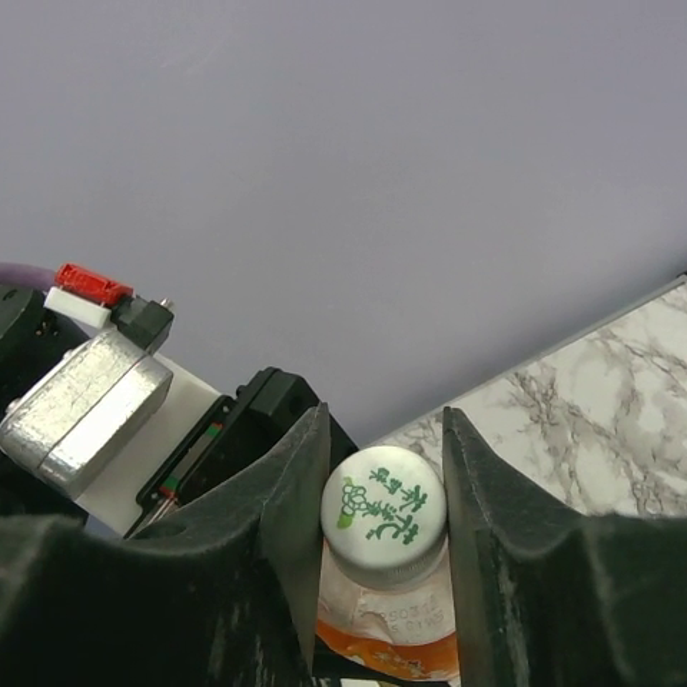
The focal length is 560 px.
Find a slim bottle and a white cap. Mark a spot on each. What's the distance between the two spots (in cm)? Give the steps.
Slim bottle: pixel (385, 611), depth ≈ 14.1 cm
White cap: pixel (382, 504), depth ≈ 11.9 cm
Difference across the image ≈ 3.4 cm
Depth difference = 14.1 - 11.9 = 2.2 cm
Total distance = sqrt(difference across the image^2 + depth difference^2) = sqrt(3.4^2 + 2.2^2) = 4.0 cm
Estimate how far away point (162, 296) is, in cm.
58.4
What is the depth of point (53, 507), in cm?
25.9
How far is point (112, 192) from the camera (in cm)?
50.9
